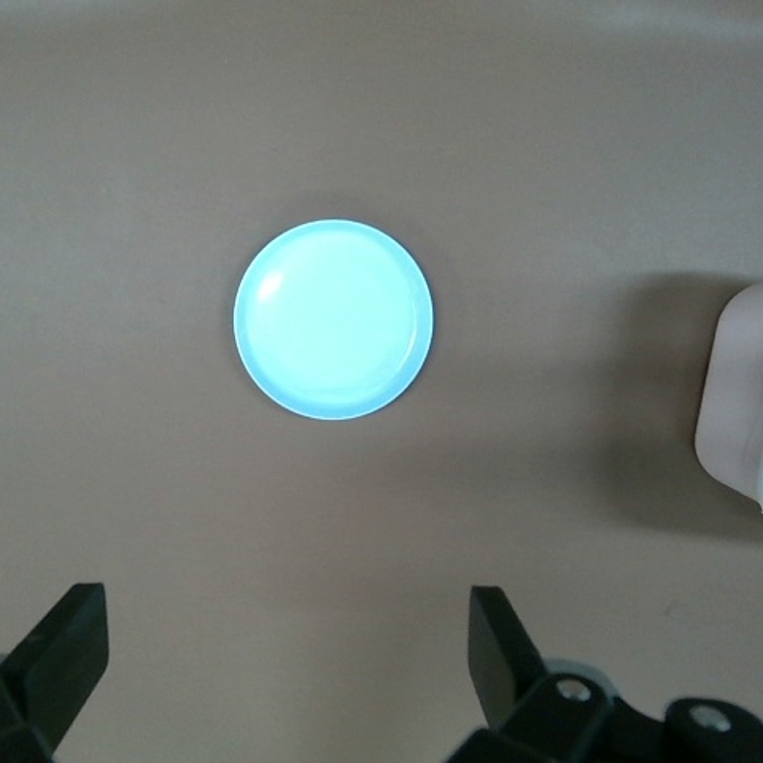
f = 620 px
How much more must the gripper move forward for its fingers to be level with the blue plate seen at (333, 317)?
43 centimeters
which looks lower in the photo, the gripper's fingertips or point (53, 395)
the gripper's fingertips
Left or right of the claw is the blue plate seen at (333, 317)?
right
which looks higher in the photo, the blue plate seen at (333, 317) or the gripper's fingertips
the blue plate seen at (333, 317)
